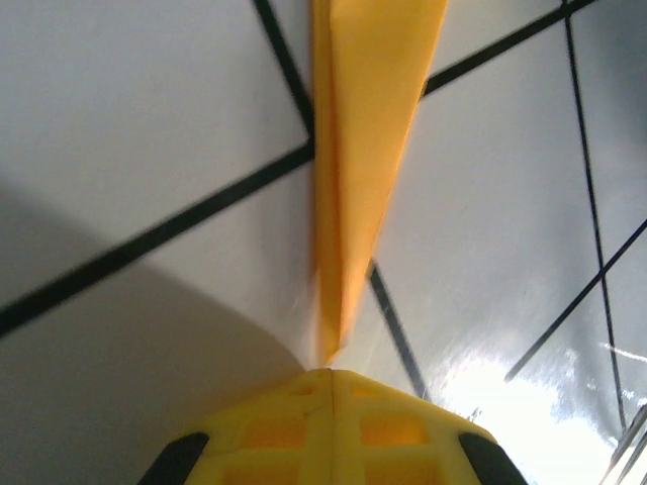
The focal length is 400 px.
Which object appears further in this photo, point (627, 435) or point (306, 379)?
point (627, 435)

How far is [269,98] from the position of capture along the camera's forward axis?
0.254 feet

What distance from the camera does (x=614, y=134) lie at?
15.0 centimetres

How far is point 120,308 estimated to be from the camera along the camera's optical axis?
6.9 centimetres

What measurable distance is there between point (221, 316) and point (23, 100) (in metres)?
0.048

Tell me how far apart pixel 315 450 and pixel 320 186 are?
0.164ft

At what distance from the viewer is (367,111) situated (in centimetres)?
8.5

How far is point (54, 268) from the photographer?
0.063 m

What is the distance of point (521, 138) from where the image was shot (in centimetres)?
12.1

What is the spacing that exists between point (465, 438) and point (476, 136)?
7.9 cm

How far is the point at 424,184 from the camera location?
4.03 inches

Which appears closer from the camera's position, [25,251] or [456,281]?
[25,251]

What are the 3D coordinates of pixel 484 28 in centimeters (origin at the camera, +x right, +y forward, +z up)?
(4.3, 10.5, 5.8)

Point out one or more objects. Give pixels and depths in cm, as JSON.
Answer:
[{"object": "paper plane", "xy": [354, 152], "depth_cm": 8.5}]

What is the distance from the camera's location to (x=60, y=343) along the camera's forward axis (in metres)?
0.065

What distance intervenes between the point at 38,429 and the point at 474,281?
108 mm

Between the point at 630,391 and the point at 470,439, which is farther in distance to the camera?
the point at 630,391

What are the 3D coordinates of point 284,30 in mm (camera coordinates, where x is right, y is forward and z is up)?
(-7, 77, 42)
